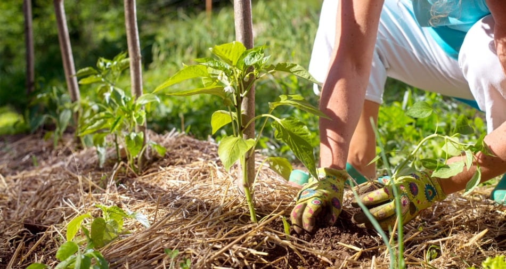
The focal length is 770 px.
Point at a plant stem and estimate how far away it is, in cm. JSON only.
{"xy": [247, 190], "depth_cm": 157.5}
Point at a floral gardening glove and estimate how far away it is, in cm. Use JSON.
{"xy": [409, 194], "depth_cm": 160.8}
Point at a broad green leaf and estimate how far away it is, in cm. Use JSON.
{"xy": [296, 140], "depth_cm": 153.8}
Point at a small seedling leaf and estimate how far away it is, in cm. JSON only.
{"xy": [202, 91], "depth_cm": 152.8}
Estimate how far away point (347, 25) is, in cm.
170.1
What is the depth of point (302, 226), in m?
1.57
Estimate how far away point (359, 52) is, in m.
1.71
